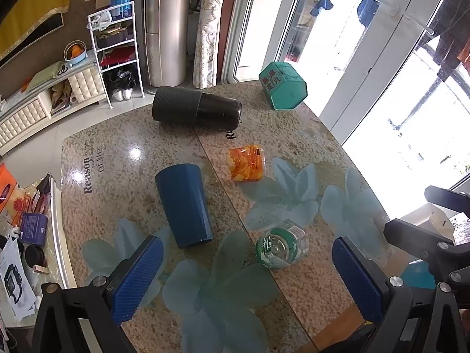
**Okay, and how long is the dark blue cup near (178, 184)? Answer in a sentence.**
It comes to about 118 millimeters.

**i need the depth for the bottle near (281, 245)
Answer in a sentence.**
That's 263 millimeters.

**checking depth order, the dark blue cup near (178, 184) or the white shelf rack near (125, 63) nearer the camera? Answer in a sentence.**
The dark blue cup is closer.

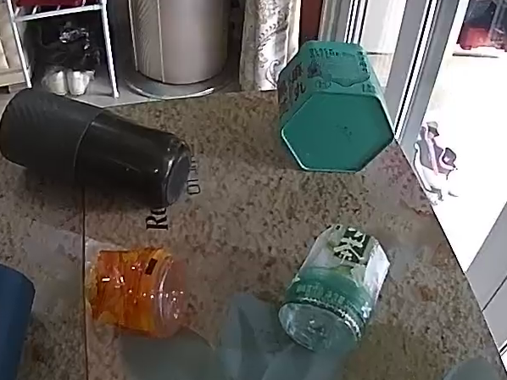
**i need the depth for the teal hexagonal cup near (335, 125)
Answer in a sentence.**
That's 464 millimeters.

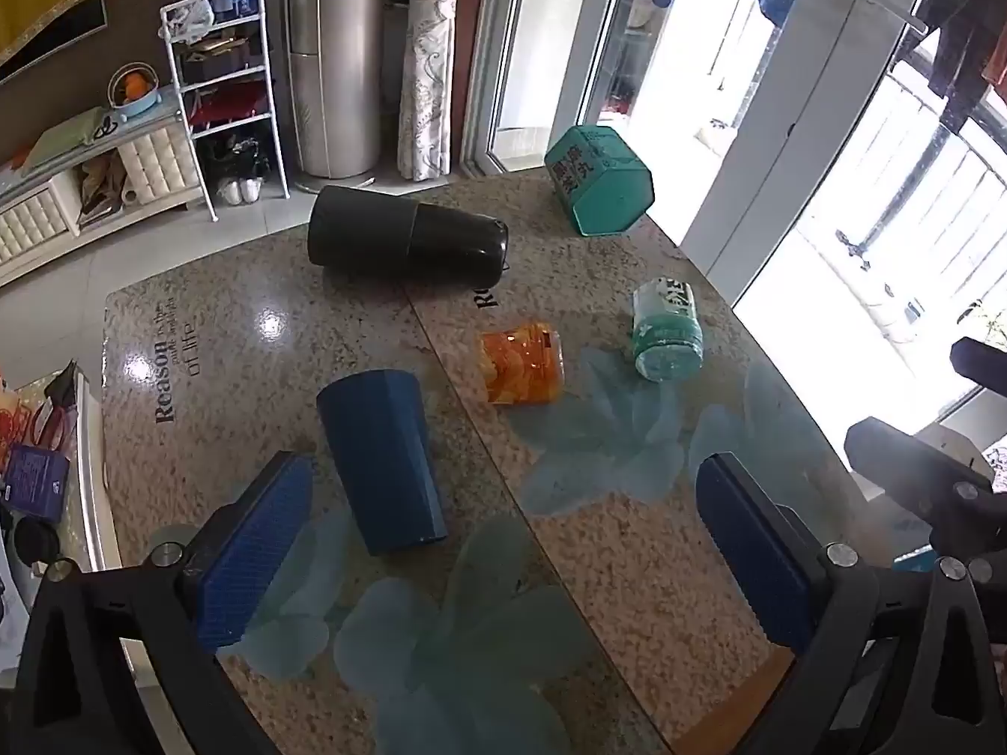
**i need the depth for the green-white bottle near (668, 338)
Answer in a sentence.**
That's 376 millimeters.

